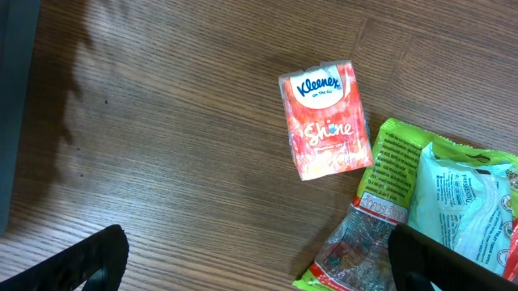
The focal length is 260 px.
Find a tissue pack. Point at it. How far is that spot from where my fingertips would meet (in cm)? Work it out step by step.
Where the fingertips would meet: at (257, 239), depth: about 9.5 cm
Tissue pack: at (325, 120), depth: about 17.6 cm
Forward = object depth - fingertip depth = 17.6 - 9.5 = 8.1 cm
Right of the fingertips: about 4.5 cm
Down from the fingertips: about -5.1 cm
Distance = sqrt(forward^2 + right^2 + down^2) = sqrt(8.1^2 + 4.5^2 + (-5.1)^2) = 10.6 cm
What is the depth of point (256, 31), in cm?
19.4
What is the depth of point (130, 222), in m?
0.226
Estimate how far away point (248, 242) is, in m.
0.233
